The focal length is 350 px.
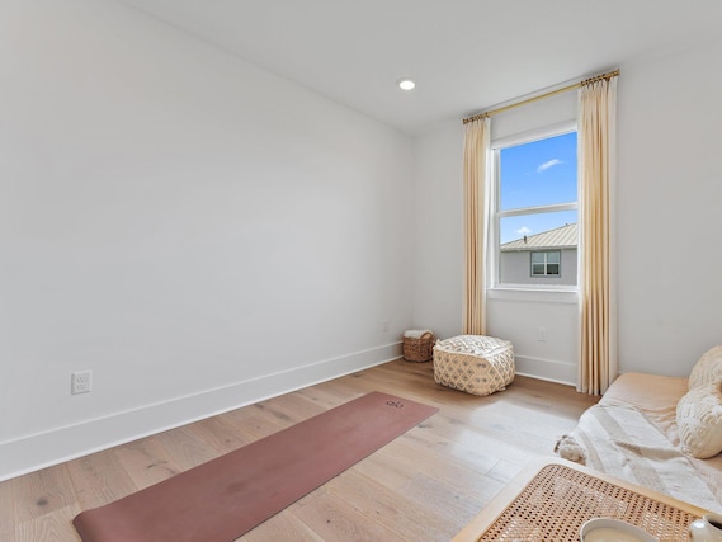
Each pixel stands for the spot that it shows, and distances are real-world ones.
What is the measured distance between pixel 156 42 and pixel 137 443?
99.8 inches

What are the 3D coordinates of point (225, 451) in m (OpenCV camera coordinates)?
(-0.78, 1.04, 2.07)

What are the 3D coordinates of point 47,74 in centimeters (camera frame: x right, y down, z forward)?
(-170, -107, 200)

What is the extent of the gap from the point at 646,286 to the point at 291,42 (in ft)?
10.8

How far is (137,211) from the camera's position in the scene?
89.6 inches

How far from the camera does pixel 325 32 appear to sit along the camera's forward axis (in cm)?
247

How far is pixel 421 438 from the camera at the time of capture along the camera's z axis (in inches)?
84.6

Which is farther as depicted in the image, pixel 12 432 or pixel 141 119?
pixel 141 119

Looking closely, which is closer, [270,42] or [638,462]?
[638,462]

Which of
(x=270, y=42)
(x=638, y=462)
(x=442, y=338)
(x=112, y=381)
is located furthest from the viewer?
(x=442, y=338)

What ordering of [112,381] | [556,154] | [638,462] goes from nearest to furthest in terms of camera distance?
[638,462]
[112,381]
[556,154]

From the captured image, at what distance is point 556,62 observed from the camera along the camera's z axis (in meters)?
2.71

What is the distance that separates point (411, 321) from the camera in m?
4.35

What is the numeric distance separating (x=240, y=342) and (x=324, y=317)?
0.85 m

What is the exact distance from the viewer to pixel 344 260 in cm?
356

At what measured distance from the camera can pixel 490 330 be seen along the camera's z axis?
11.8 ft

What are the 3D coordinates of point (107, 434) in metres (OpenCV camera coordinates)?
(-1.48, 0.96, 2.14)

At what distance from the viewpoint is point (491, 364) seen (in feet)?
9.28

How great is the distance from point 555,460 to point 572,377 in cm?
232

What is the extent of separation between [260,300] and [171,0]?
203 centimetres

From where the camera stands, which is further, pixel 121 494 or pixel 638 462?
pixel 121 494

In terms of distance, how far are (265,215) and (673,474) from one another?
9.31ft

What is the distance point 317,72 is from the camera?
297cm
